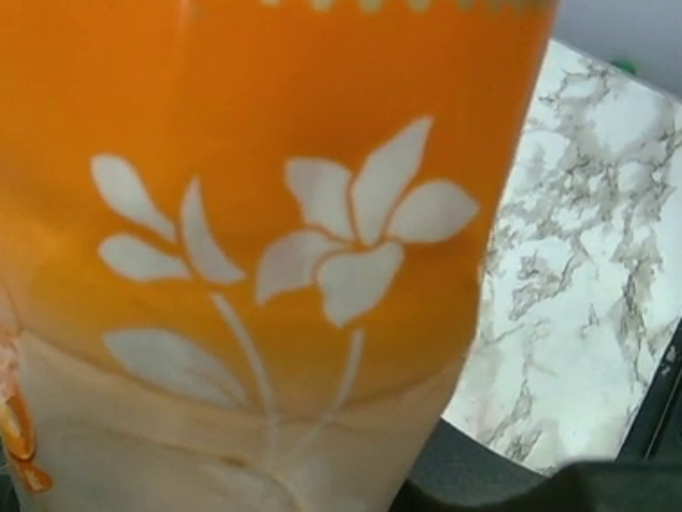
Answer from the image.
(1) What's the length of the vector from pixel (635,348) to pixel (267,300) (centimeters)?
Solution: 60.1
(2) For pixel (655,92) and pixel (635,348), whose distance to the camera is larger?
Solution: pixel (655,92)
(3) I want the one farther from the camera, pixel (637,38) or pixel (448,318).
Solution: pixel (637,38)
